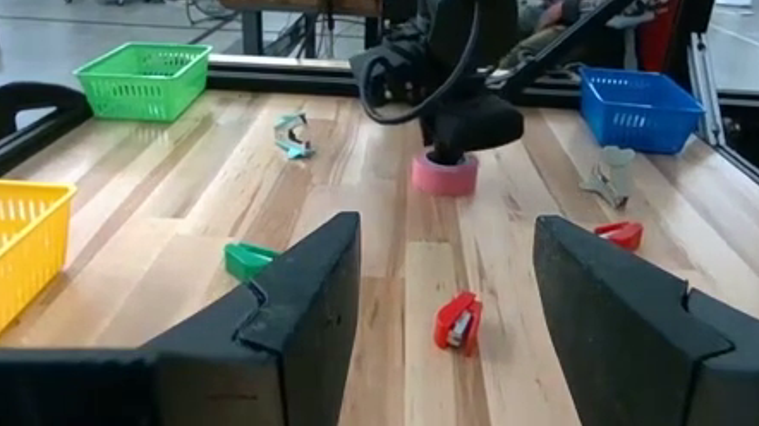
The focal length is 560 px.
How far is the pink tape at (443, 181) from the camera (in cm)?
52.4
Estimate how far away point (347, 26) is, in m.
1.645
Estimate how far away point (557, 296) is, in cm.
9.3
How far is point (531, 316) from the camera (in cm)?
36.3
